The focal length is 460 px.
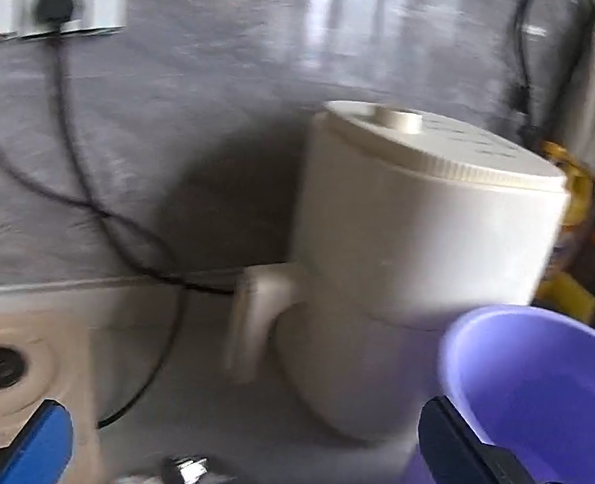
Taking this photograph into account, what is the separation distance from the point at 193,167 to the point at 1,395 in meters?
0.276

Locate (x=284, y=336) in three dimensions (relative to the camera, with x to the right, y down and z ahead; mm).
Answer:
(-11, 89, 430)

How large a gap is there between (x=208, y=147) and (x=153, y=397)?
240mm

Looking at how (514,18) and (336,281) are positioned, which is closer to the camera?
(336,281)

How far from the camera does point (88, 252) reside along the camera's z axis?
1.392 feet

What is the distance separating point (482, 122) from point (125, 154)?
0.432m

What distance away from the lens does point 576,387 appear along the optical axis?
301mm

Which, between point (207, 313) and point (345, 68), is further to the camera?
point (207, 313)

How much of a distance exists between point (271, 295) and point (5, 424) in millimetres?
239

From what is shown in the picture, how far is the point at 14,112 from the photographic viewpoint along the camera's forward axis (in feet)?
1.097

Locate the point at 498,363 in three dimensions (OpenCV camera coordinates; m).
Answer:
(0.154, 0.088, 0.314)

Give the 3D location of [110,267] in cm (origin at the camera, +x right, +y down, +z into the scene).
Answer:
(-19.0, 2.5, 44.1)

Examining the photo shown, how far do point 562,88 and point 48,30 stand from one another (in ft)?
2.150

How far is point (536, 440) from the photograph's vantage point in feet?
1.069

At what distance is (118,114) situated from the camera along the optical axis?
37.9cm

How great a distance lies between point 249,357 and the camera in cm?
38.2

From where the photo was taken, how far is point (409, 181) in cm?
27.8

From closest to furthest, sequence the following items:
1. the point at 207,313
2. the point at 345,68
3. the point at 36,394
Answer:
the point at 36,394, the point at 345,68, the point at 207,313

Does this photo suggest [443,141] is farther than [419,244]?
Yes

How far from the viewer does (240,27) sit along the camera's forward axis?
38.7 centimetres

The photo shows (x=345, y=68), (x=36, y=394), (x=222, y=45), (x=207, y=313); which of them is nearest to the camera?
(x=36, y=394)

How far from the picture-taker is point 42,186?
37.5 centimetres

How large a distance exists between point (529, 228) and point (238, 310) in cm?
23.9
